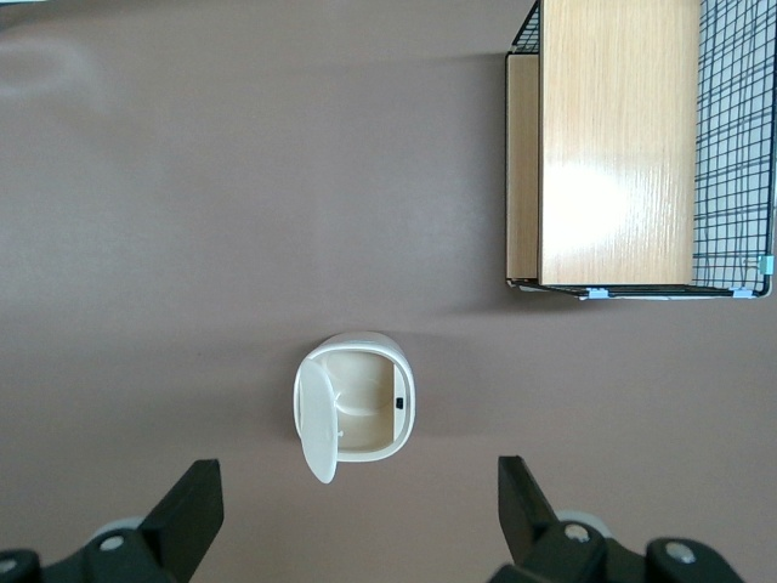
how much to nudge the hand left or right for the lid
Answer:
Left by 7.5 centimeters
How far must you still advance to be level with the lid?
Answer:
Approx. 34.3 centimeters
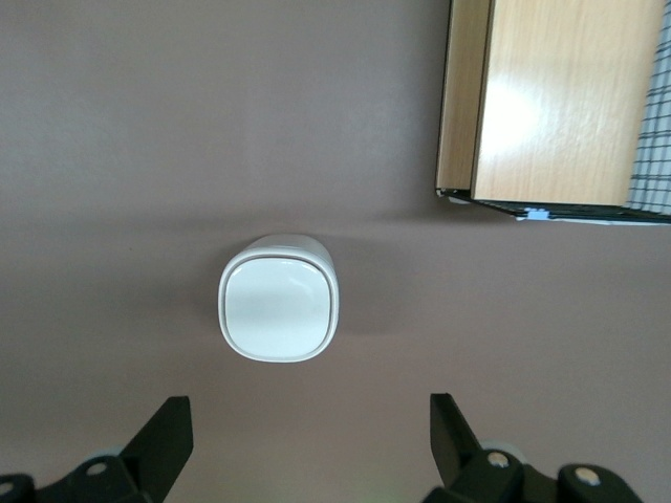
how much to nudge the hand left or right for the lid
Answer:
Left by 6.2 centimeters
How far must you still advance to be level with the lid?
Answer:
Approx. 28.7 centimeters
